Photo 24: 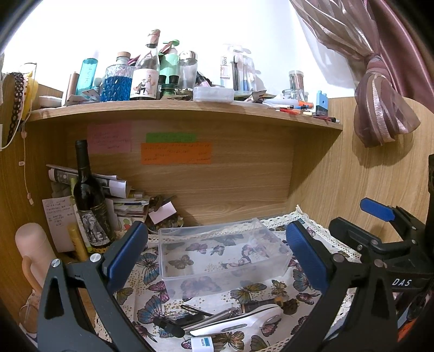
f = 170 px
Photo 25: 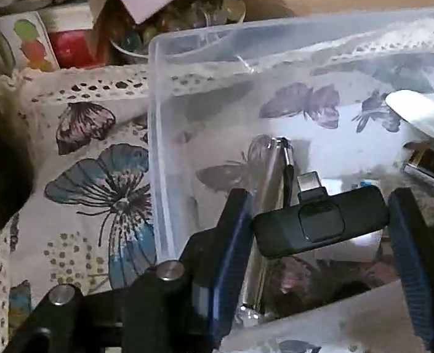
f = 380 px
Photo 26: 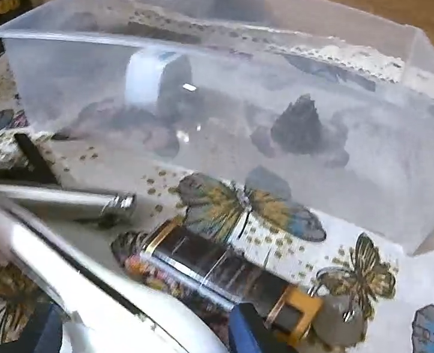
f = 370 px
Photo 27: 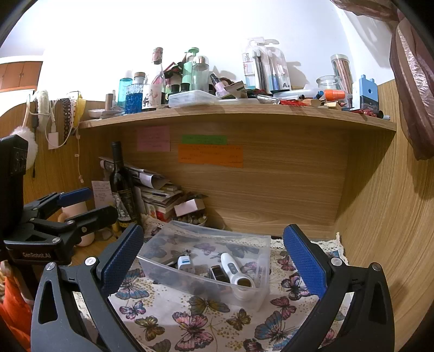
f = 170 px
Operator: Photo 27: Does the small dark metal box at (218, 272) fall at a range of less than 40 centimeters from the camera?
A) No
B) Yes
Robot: B
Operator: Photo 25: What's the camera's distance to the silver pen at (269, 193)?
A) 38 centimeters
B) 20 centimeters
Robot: B
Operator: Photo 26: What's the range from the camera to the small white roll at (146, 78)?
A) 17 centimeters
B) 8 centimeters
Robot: A
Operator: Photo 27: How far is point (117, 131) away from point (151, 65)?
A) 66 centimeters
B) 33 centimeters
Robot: B
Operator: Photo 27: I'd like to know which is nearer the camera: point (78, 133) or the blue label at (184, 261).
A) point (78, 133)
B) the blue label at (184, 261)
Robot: B
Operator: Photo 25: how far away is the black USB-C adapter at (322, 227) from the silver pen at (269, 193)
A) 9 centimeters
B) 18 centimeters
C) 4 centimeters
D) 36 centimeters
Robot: A
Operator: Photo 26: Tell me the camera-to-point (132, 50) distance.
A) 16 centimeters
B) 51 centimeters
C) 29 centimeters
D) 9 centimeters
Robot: A
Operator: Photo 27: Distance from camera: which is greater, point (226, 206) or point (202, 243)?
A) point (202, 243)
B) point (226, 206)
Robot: B
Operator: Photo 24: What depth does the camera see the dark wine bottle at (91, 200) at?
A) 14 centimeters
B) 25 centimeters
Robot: B
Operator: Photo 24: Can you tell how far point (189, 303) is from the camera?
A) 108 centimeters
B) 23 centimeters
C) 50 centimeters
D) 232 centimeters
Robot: B
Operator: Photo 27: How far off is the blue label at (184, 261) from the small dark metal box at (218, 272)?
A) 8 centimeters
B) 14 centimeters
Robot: A
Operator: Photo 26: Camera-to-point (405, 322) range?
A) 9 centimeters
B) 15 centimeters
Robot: B
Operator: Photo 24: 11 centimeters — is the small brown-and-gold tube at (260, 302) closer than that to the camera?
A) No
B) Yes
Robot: A
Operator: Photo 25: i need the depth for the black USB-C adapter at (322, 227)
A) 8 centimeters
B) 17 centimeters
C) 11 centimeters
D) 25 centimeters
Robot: C
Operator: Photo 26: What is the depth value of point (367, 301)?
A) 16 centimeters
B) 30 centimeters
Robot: A
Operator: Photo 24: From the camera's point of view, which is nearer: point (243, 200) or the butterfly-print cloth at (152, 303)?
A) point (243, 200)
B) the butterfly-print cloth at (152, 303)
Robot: B
